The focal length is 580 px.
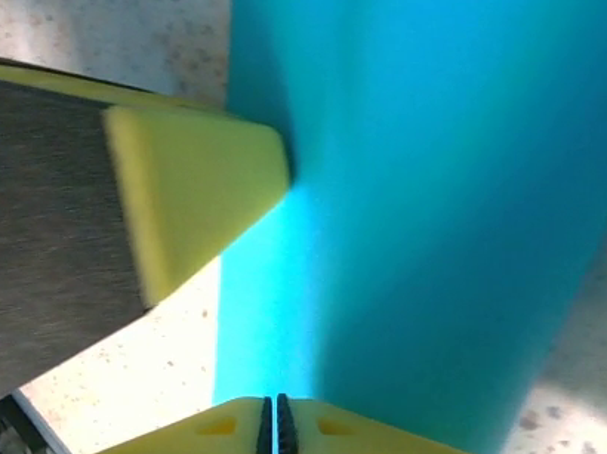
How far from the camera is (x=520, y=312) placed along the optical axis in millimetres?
97

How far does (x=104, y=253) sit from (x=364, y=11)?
6.0 centimetres

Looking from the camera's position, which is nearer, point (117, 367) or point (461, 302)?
point (461, 302)

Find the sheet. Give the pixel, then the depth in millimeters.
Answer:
[458,71], 90 millimeters

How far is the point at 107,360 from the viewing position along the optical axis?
9.26 inches

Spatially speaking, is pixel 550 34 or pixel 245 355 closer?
pixel 550 34

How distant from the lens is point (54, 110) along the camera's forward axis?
87mm

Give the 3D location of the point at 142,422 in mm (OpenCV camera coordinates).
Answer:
(-64, 78, 230)

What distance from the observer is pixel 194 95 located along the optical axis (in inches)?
5.42

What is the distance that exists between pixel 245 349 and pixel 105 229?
73 millimetres

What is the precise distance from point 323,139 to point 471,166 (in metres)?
0.03

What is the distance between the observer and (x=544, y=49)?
81mm

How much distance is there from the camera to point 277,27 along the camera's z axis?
112 millimetres

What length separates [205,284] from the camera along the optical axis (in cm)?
16.3

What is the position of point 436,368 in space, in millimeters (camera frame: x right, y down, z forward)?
(25, 27, 113)

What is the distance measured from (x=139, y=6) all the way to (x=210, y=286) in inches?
2.98

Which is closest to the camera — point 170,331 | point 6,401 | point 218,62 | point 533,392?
point 533,392

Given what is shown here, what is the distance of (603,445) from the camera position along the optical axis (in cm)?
9.6
